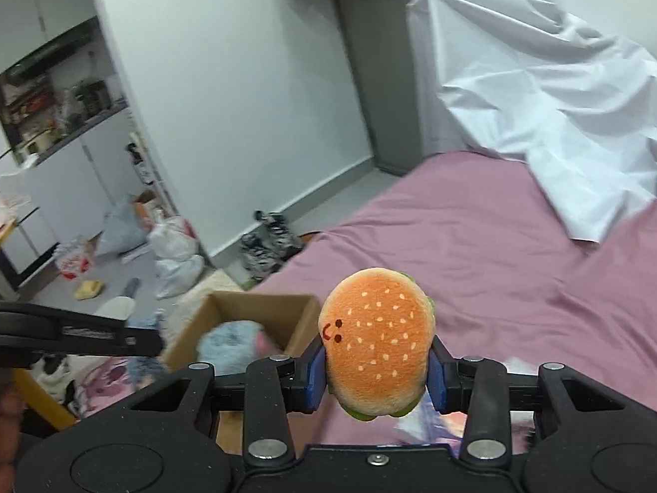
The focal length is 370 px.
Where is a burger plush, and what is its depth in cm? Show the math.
Location: (377, 318)
Endpoints: (369, 269), (388, 414)
Apparent span = sqrt((388 - 369)**2 + (414 - 269)**2) = 146 px
Real span ~ 5.1 cm
Depth = focal length * real span / apparent span = 370 * 5.1 / 146 = 12.9 cm
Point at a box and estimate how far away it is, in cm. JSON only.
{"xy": [288, 318], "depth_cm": 37.9}
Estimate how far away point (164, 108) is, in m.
1.086
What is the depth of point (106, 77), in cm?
186.8
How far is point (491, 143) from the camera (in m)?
0.655
